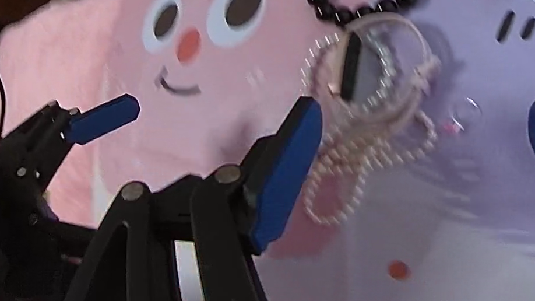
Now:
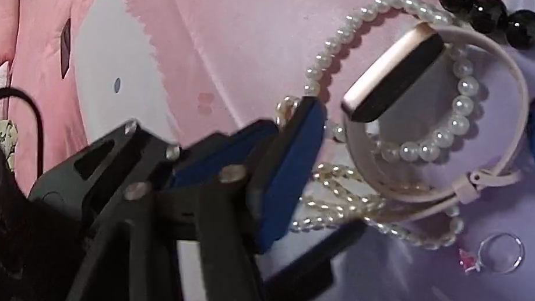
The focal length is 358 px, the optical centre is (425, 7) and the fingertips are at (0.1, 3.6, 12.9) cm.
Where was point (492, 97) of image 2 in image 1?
[398, 48]
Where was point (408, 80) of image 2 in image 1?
[354, 65]
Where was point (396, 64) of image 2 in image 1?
[344, 57]
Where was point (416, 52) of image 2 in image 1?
[350, 45]
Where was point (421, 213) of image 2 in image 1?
[403, 118]
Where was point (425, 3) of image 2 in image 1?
[334, 32]
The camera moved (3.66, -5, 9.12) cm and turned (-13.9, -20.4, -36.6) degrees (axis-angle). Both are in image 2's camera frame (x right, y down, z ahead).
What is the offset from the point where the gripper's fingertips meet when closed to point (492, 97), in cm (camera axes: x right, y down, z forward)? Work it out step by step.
In image 1: (398, 48)
Lens distortion: small
Corrected for the turn = (398, 48) rotated by (13.9, 20.4, 36.6) degrees = (528, -18)
Shift in y = -18 - 97 = -115 px
Pixels from centre = -18 - 7 = -25 px
Depth = (focal length · move down - pixels from centre · move ahead) / shift = (358 · (-5) - (-25) · 9.12) / (-115) = (-1790 - (-228)) / (-115) = -1562 / (-115) = 13.6 cm
Right of the camera ≈ 2.7 cm
Down from the camera ≈ 3.5 cm
From the fingertips = (right, down, depth) - fingertips = (2.7, 3.5, 13.6) - (0.1, 3.6, 12.9) = (2.6, -0.1, 0.7) cm
Is that point where the fingertips would close? maybe
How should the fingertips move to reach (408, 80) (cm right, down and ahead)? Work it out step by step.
In image 1: (354, 65)
Lens distortion: small
Corrected for the turn = (354, 65) rotated by (13.9, 20.4, 36.6) degrees = (482, -31)
Shift in y = -31 - 80 = -111 px
Pixels from centre = -31 - 7 = -38 px
Depth = (focal length · move down - pixels from centre · move ahead) / shift = (358 · (-5) - (-38) · 9.12) / (-111) = (-1790 - (-346.56)) / (-111) = -1443.44 / (-111) = 13.0 cm
Right of the camera = (x - centre x) · depth / focal length = (408 - 425) · 13.0 / 358 = -0.6 cm
Down from the camera = (y - centre y) · depth / focal length = (80 - 7) · 13.0 / 358 = 2.7 cm
From the fingertips = (right, down, depth) - fingertips = (-0.6, 2.7, 13.0) - (0.1, 3.6, 12.9) = (-0.7, -0.9, 0.1) cm
Is that point where the fingertips would close? yes
